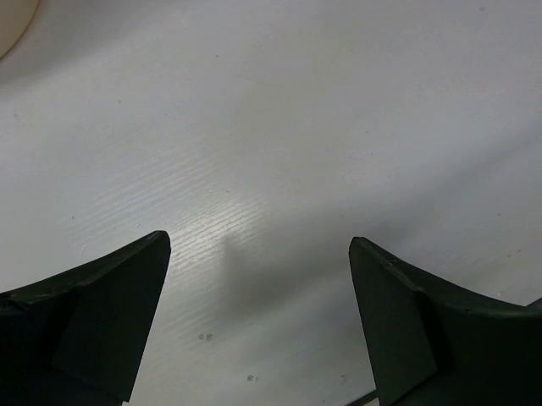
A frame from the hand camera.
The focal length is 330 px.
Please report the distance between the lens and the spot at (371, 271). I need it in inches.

5 inches

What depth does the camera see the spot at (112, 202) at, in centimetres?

23 centimetres

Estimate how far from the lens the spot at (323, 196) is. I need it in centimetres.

23 centimetres

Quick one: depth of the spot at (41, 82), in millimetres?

245 millimetres

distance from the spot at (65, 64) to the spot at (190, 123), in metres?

0.11 metres

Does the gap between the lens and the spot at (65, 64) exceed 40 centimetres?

Nope

